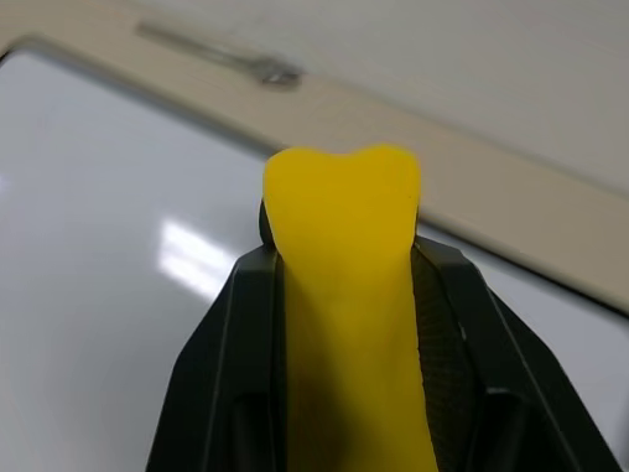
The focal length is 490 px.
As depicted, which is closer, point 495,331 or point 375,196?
point 495,331

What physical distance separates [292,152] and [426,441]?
0.059 meters

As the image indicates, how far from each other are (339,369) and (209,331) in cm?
2.6

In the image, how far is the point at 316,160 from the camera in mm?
99

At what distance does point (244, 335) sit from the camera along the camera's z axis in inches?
2.70

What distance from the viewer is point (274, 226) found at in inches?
3.69

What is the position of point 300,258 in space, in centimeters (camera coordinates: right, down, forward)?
(-0.3, 0.4, 9.2)

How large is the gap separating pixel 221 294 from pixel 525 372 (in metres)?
0.046

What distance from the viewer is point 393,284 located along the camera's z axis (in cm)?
9.3

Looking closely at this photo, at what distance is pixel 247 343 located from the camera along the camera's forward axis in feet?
0.221

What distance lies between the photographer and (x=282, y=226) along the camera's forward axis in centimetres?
9.4

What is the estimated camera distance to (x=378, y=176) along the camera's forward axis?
0.100 meters

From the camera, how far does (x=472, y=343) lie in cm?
6.8

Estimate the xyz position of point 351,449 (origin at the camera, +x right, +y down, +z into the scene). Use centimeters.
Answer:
(0.6, 3.5, 8.3)

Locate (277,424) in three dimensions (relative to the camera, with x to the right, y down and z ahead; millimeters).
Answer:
(-5, 25, 66)

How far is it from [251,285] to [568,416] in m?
0.047

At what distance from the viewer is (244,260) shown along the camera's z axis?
3.51 inches

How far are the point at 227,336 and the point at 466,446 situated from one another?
0.036m
